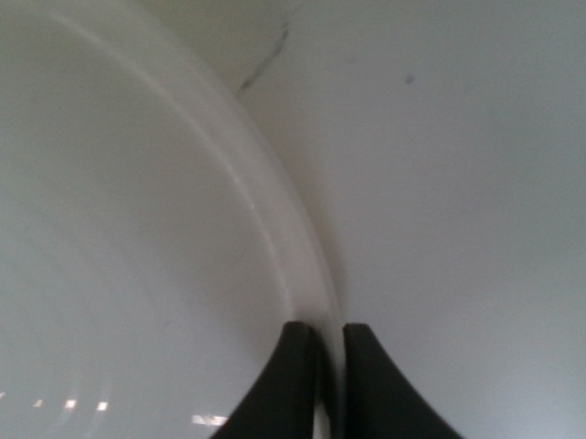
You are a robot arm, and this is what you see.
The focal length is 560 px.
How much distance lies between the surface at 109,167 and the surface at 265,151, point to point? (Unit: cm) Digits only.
3.2
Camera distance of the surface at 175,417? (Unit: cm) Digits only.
13.0
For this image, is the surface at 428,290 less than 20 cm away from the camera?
Yes
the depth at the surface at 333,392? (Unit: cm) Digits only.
12.2
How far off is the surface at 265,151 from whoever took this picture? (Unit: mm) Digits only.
114
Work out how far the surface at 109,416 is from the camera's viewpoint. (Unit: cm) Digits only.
13.0
